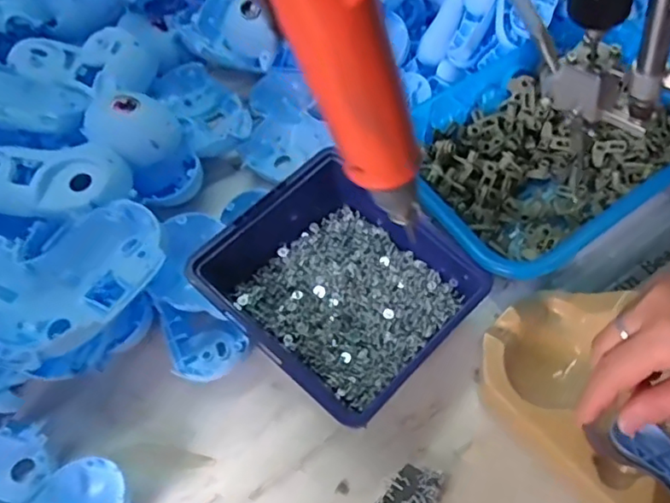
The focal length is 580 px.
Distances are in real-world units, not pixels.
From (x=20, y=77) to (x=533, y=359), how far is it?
0.48 metres

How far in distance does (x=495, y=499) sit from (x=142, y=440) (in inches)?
10.01

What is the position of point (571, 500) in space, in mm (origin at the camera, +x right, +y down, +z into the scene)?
(157, 165, 354)

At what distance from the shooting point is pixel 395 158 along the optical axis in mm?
244

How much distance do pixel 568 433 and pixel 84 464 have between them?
313 mm

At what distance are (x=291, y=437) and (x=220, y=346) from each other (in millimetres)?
90

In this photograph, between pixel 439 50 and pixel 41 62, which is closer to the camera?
pixel 439 50

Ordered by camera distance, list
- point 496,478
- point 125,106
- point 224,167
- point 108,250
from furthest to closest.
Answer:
point 224,167 → point 125,106 → point 108,250 → point 496,478

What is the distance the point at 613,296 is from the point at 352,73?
0.26 meters

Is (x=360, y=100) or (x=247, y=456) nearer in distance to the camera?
(x=360, y=100)

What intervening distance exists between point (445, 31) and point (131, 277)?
13.08 inches

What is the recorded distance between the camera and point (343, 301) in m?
0.44

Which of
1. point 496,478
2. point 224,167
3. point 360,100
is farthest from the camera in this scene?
point 224,167

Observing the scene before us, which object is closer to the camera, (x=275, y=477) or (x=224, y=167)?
(x=275, y=477)

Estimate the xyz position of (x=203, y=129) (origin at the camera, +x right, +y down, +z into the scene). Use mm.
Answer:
(-113, -112, 600)

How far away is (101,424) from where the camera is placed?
471mm

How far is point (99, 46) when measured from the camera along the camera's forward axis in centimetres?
58.6

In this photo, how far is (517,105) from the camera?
1.622 feet

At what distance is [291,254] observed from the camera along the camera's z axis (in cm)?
46.0

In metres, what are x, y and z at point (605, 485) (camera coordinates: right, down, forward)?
(0.158, 0.137, 0.308)

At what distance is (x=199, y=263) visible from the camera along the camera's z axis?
428mm

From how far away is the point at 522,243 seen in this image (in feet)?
1.47

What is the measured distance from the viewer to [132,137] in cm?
51.1
